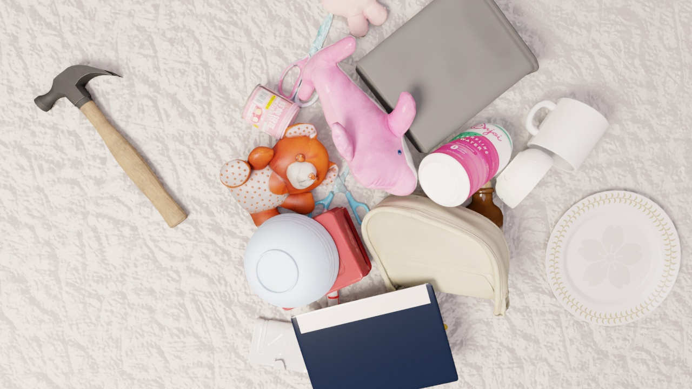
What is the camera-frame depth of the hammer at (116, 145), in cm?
83.0
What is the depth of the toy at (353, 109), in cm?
75.6
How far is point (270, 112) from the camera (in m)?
0.78
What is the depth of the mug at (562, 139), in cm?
82.1
